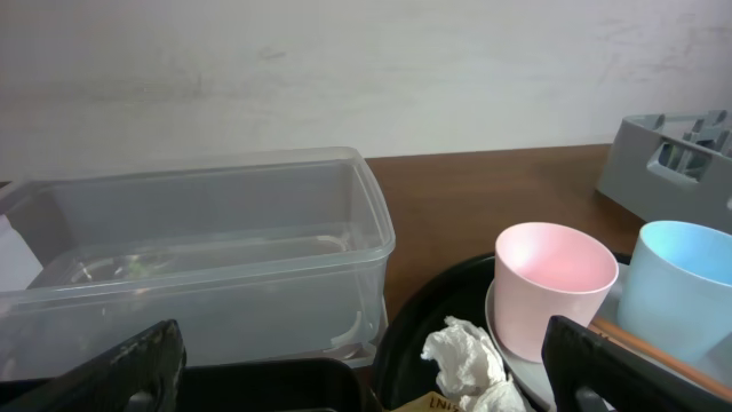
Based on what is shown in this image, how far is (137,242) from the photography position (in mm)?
399

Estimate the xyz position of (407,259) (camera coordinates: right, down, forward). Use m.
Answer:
(0.044, 0.056, 0.400)

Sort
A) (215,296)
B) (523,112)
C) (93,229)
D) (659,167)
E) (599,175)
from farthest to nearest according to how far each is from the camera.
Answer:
(523,112) → (599,175) → (659,167) → (93,229) → (215,296)

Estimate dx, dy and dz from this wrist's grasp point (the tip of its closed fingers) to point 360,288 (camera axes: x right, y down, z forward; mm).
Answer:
(-3, 22, 158)

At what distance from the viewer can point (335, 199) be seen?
0.41 m

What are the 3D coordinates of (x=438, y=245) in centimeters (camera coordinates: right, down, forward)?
(8.1, 4.4, 42.0)

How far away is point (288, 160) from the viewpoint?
38.5 cm

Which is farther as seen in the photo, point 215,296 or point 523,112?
point 523,112

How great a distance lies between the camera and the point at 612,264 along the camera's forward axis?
0.24 m

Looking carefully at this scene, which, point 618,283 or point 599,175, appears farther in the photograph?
point 599,175

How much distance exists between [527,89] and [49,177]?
0.65 m

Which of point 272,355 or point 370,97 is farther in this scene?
point 370,97

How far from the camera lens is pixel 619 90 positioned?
0.64 meters

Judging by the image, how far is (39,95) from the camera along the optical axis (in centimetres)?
51.9

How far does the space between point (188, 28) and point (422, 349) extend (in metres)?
0.51

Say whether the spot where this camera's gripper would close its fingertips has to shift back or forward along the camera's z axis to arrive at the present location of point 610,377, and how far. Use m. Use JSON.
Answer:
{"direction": "back", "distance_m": 0.025}

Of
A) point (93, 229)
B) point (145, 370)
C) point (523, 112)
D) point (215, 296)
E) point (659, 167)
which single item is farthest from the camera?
point (523, 112)

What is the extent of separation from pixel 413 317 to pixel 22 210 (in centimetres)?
35.8

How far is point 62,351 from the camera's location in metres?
0.23

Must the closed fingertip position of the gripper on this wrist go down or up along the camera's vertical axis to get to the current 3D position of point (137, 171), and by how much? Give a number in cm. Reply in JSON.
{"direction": "up", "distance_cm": 6.9}

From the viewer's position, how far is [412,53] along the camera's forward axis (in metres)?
0.56

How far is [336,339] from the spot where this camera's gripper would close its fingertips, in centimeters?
19.9

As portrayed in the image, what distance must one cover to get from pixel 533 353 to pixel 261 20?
514mm

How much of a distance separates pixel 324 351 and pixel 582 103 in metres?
0.61

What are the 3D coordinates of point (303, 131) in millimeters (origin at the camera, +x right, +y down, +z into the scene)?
(-101, -121, 597)

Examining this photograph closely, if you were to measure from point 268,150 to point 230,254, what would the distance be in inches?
9.78

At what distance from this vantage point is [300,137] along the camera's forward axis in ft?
1.98
